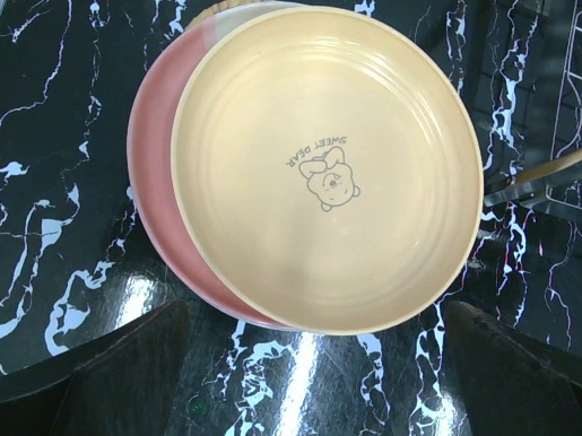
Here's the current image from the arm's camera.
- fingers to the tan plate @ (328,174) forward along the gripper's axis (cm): 14.4
